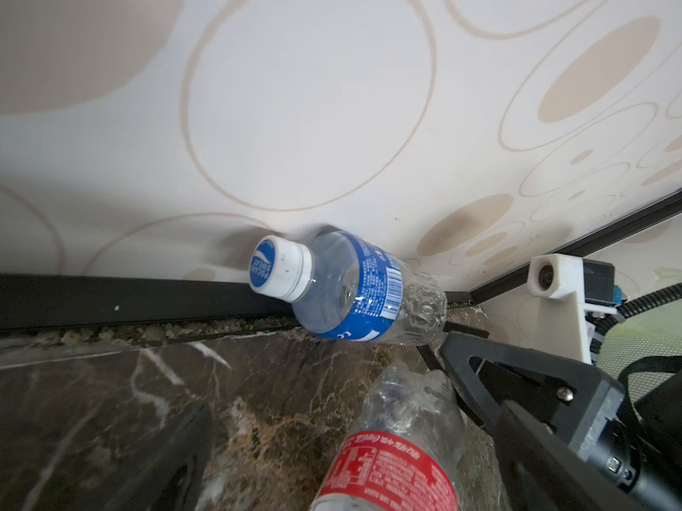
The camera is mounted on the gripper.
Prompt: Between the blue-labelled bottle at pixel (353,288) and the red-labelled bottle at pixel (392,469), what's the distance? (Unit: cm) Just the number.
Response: 8.0

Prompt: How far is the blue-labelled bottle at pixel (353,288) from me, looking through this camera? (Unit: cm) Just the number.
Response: 16.0

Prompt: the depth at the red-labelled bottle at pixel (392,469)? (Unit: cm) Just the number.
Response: 12.1

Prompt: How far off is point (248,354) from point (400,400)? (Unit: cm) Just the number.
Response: 8.5

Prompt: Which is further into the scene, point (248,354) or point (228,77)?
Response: point (248,354)

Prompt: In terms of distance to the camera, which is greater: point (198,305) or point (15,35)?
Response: point (198,305)

